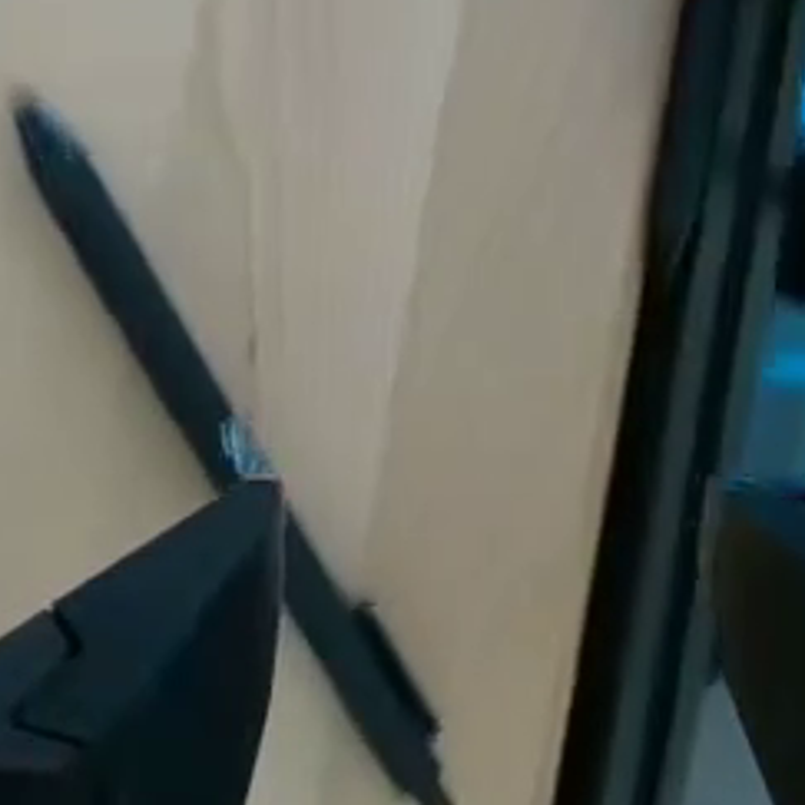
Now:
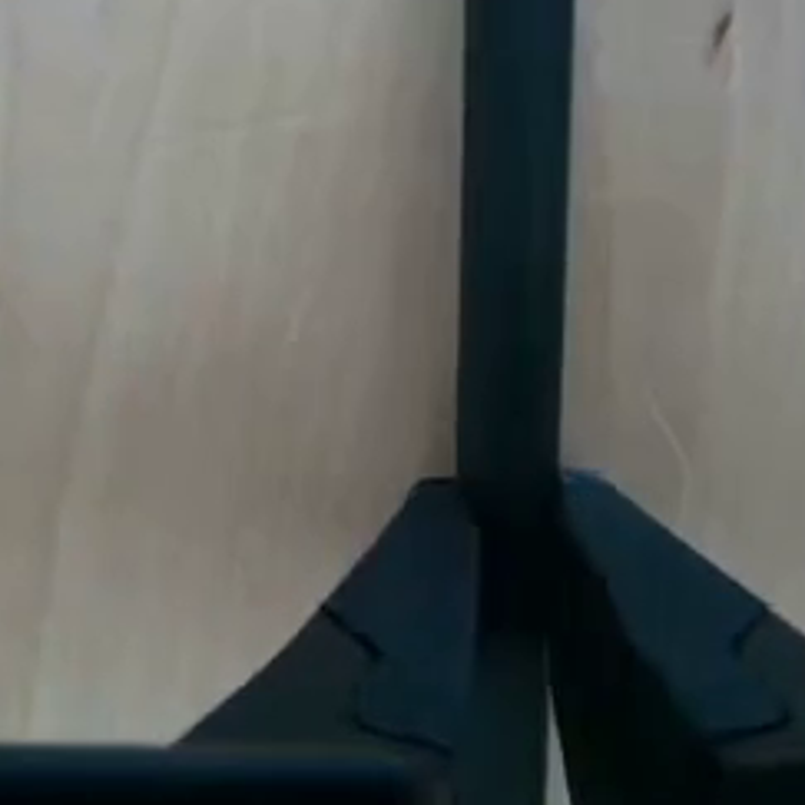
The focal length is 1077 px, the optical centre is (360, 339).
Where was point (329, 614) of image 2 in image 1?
on the gripper
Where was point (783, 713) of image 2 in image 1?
on the gripper
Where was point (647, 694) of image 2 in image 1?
on the gripper
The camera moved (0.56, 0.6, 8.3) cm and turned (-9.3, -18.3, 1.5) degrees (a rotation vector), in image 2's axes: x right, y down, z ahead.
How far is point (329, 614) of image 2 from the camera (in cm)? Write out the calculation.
Match in image 1: it moves with the camera, so can't triangulate
Estimated depth ≈ 7.4 cm
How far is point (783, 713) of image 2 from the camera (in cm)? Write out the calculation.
Match in image 1: it moves with the camera, so can't triangulate
Estimated depth ≈ 6.1 cm
